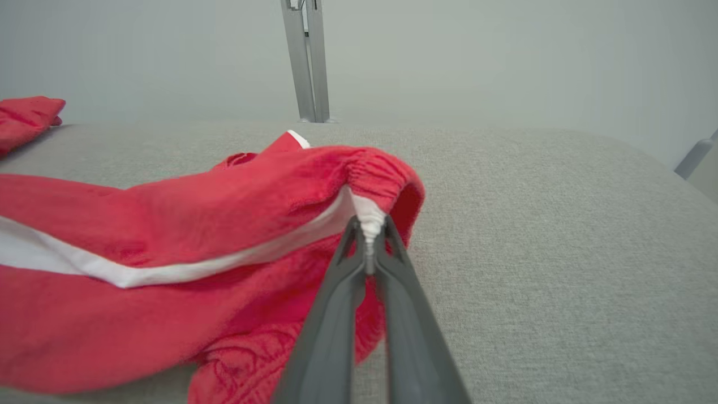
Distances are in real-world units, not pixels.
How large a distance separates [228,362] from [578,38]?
75.8 centimetres

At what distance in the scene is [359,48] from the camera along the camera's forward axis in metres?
0.580

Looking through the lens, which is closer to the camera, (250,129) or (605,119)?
(250,129)

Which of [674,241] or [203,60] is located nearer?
[674,241]

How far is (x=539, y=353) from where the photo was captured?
15.6cm

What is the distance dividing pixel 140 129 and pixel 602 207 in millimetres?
538

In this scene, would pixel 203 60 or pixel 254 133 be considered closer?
pixel 254 133

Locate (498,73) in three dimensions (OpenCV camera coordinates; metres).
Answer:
(0.298, -0.276, 0.590)

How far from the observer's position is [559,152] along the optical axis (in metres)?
0.326

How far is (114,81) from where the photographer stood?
653 millimetres

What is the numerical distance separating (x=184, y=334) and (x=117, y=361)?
3.5cm

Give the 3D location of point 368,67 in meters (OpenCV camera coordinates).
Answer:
(0.021, -0.293, 0.602)

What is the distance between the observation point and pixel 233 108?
2.242 ft

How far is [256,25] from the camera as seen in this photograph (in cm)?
56.3

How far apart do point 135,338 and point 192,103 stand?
0.694 metres

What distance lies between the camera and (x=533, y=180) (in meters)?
0.278

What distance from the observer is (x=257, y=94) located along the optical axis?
0.657 meters
